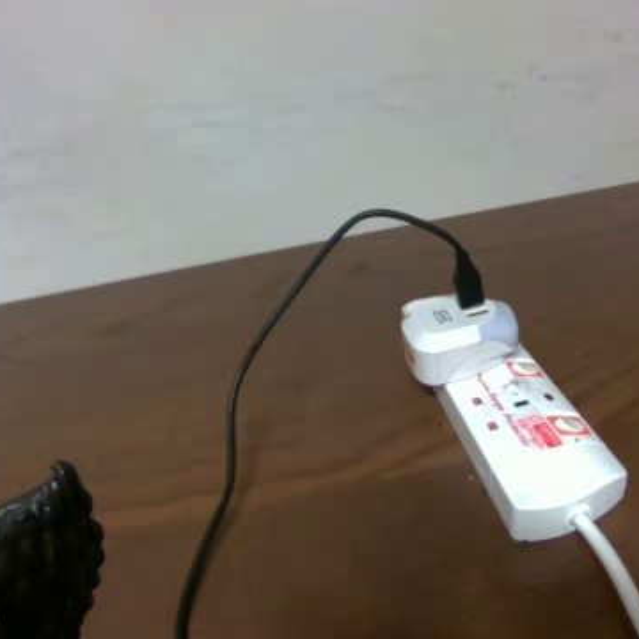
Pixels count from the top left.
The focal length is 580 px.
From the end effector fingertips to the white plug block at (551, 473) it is twenty-one centimetres.
